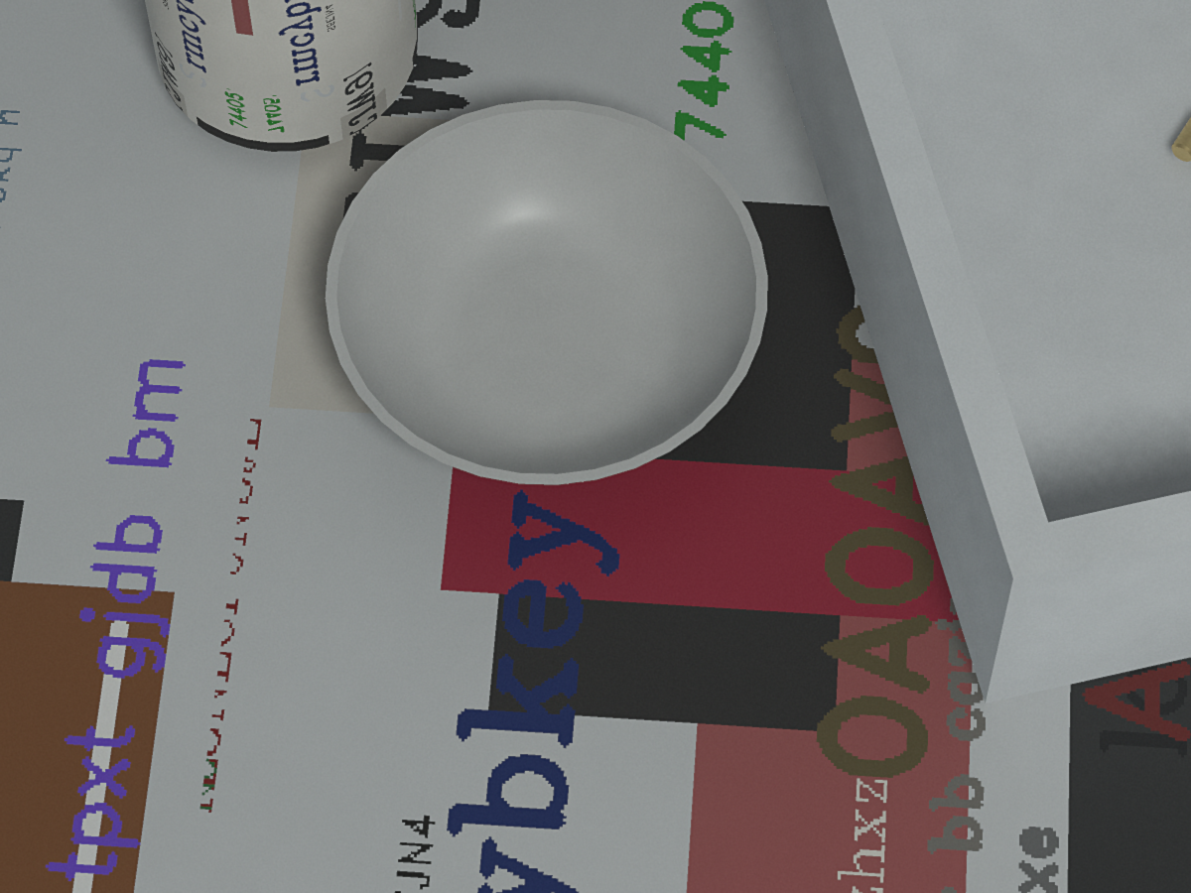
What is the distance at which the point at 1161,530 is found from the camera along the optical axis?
892mm

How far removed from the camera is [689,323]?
99.5 cm

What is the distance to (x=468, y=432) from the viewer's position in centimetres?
98.1

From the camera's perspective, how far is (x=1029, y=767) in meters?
0.94

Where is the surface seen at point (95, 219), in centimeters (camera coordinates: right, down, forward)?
(-13.7, -6.2, 102.0)

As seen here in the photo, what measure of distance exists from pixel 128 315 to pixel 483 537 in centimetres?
11.8

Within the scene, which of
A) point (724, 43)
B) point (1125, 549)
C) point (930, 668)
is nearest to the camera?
point (1125, 549)

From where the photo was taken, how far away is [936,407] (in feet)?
3.06

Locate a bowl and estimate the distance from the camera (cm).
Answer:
(546,292), 100.5 cm

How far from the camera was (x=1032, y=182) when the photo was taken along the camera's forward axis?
1021 millimetres

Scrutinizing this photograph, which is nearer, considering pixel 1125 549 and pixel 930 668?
pixel 1125 549

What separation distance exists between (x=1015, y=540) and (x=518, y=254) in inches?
7.32

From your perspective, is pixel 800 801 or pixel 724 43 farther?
pixel 724 43

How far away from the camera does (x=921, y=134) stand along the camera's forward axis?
102.8 centimetres

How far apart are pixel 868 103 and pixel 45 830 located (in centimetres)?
27.9

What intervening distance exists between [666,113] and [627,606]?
152 mm

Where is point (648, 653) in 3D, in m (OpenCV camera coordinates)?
(0.014, 0.054, 0.960)

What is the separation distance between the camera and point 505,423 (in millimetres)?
986
